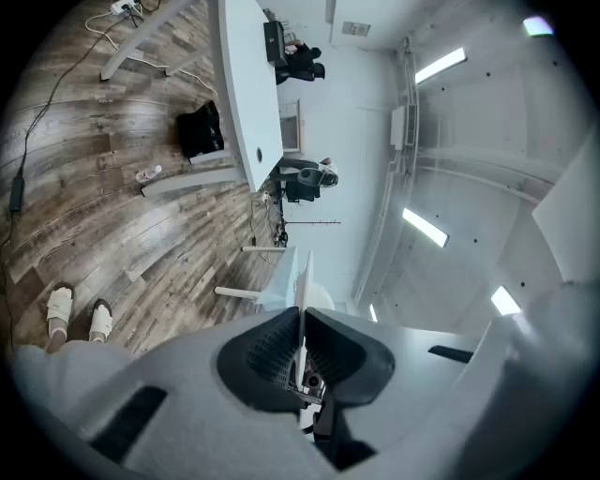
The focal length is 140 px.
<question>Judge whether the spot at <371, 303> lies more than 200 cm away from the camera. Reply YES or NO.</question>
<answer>YES</answer>
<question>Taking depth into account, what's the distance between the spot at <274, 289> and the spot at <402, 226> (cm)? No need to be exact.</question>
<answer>Approx. 326 cm</answer>
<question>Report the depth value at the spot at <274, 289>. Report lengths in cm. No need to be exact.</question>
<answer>Approx. 124 cm</answer>
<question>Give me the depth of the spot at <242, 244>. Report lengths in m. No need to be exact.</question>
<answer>Approx. 1.90 m</answer>
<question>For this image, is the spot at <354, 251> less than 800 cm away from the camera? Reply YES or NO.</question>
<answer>YES</answer>
